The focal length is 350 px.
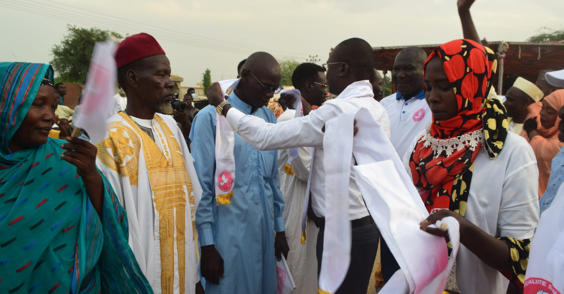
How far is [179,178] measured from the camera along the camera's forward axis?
2.20 m

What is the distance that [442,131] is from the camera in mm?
1975

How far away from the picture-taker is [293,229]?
3.83 m

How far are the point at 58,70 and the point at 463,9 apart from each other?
24.4 meters

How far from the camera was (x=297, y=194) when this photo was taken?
12.6 feet

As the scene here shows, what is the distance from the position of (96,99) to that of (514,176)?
186 cm

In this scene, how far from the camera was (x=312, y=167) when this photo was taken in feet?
7.97

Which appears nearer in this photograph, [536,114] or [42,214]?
[42,214]

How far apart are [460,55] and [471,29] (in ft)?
3.42

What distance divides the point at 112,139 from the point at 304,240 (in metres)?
1.61

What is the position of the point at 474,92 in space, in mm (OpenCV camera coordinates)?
(1010, -285, 1820)

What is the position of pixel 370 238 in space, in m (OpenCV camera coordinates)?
(0.60, 0.62, 2.36)

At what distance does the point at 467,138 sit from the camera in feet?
6.00

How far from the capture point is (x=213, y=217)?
264 cm

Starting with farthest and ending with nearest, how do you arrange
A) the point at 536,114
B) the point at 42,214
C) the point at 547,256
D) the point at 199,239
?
the point at 536,114 > the point at 199,239 > the point at 42,214 > the point at 547,256

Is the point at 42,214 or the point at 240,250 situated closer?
the point at 42,214

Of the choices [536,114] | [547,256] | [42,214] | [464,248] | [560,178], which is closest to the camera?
[547,256]

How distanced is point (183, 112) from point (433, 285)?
270 cm

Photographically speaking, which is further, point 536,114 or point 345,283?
point 536,114

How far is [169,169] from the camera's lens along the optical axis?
215 cm

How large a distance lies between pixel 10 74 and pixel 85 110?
605mm

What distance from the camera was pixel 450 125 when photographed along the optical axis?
6.21ft

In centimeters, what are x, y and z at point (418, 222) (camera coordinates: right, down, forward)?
(52, 29, 132)
